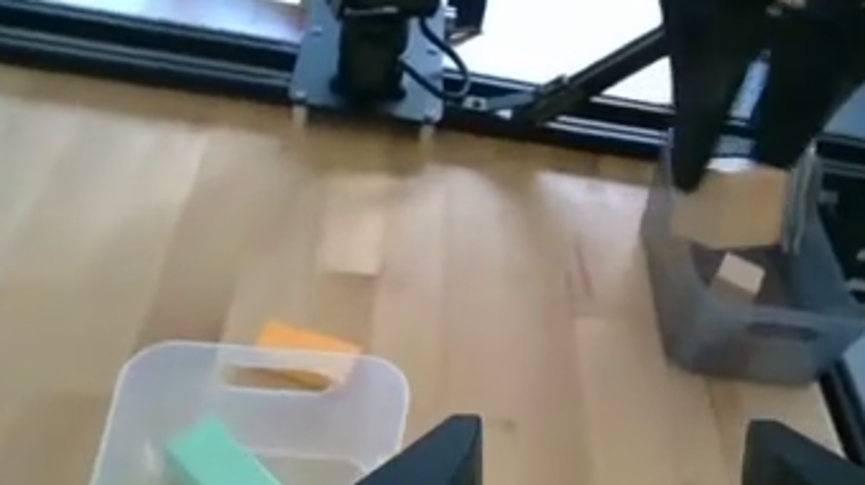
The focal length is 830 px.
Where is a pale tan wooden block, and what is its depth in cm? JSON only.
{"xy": [725, 215], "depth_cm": 31.2}
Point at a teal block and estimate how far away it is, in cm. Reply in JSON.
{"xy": [228, 483], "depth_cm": 41.8}
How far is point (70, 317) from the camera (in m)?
0.511
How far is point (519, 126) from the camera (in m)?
0.749
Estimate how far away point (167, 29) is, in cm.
72.1
